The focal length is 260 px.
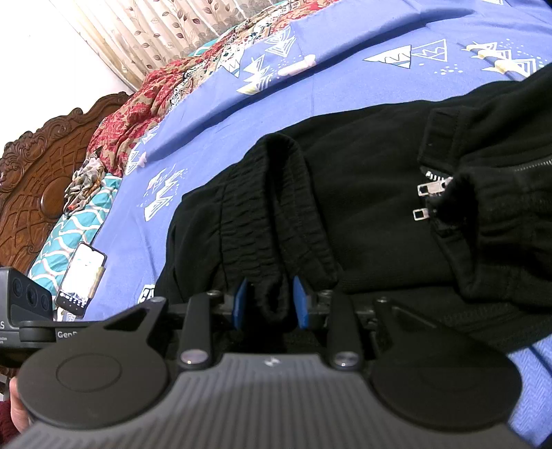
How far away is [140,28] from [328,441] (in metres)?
1.678

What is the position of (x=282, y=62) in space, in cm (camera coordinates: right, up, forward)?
(1.2, 36.1, 47.1)

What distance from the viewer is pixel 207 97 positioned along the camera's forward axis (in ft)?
2.065

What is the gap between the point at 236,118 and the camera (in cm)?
54.4

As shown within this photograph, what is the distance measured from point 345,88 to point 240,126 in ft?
0.787

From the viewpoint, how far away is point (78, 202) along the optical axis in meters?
0.770

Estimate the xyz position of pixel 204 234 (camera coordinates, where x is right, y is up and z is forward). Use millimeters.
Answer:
(-47, -3, 161)

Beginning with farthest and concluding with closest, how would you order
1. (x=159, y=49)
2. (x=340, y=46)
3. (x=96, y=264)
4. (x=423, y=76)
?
1. (x=159, y=49)
2. (x=96, y=264)
3. (x=340, y=46)
4. (x=423, y=76)

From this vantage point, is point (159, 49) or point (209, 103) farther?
point (159, 49)

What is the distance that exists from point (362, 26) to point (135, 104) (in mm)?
908

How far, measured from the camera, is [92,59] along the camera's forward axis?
0.986 meters

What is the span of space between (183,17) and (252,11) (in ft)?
1.231

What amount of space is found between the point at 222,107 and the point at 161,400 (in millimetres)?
636

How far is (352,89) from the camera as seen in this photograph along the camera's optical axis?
36.2cm

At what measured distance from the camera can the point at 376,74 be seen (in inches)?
13.54

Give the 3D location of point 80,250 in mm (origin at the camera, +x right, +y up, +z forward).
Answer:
(-521, -57, 532)

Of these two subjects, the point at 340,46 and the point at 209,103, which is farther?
the point at 209,103

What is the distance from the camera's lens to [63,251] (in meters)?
0.647

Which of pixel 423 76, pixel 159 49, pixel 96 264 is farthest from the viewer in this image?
pixel 159 49

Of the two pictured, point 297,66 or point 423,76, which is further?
point 297,66

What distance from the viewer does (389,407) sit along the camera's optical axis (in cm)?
4.1

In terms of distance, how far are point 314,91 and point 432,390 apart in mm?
476

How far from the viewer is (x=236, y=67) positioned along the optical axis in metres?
0.583
